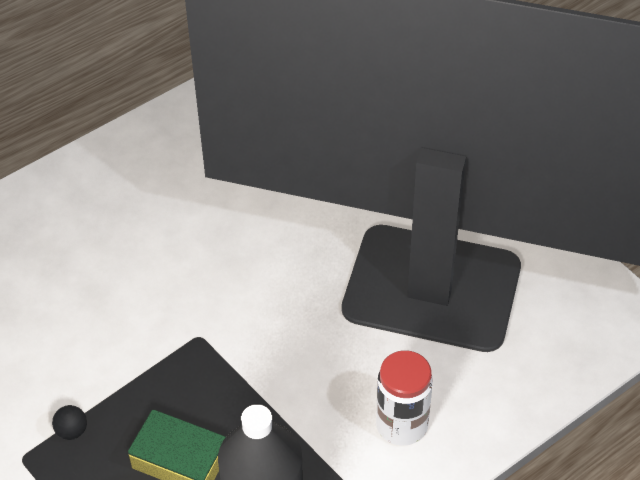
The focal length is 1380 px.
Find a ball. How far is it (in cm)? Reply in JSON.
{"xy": [69, 422], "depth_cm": 169.0}
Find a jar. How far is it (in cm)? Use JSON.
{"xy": [403, 397], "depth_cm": 162.3}
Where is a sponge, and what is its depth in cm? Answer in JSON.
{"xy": [175, 449], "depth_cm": 166.3}
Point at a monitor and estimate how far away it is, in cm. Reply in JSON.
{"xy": [430, 139], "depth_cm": 163.1}
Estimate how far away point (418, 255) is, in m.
1.765
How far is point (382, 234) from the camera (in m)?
1.908
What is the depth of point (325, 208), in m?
1.952
